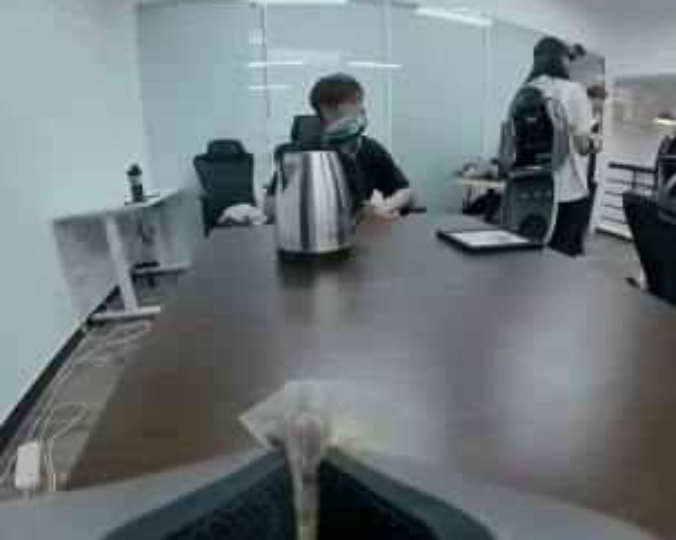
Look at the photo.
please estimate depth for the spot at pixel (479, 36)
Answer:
The depth is 300 centimeters.
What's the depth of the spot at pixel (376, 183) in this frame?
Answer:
It's about 147 centimeters away.
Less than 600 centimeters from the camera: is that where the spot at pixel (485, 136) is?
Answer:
yes
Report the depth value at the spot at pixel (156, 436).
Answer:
25 centimeters from the camera.
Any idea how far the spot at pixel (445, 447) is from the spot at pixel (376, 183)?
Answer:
Close to 134 centimeters.
